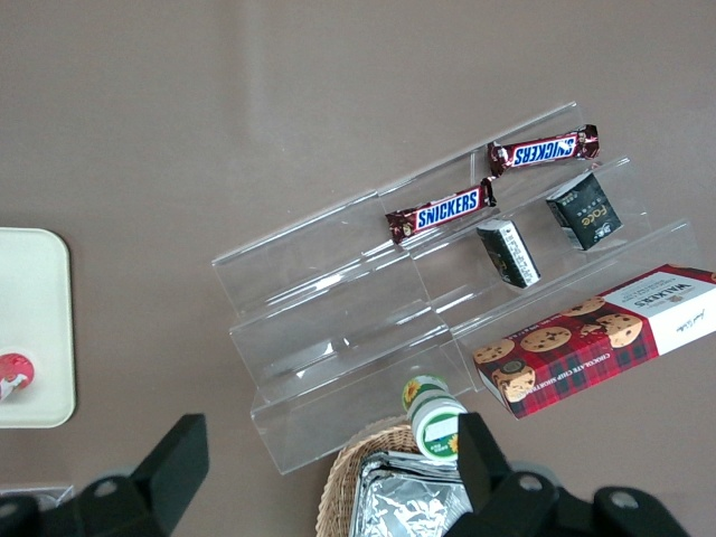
What is the distance between the camera and the point at x=258, y=245? I need it in centimetres. Leave out the unit.
56.8

What's the camera depth reading for the point at x=357, y=172? I need it in centimetres. Leave out the unit.
57.0

What distance separates the point at x=454, y=312 from the camera? I need it in centimetres. Leave out the unit.
59.8

i need the depth for the point at x=312, y=459
I need it in centimetres. Leave out the unit.
48.7

How far does the camera sit from the point at x=407, y=229? I need it in centimetres. Leave out the unit.
52.4

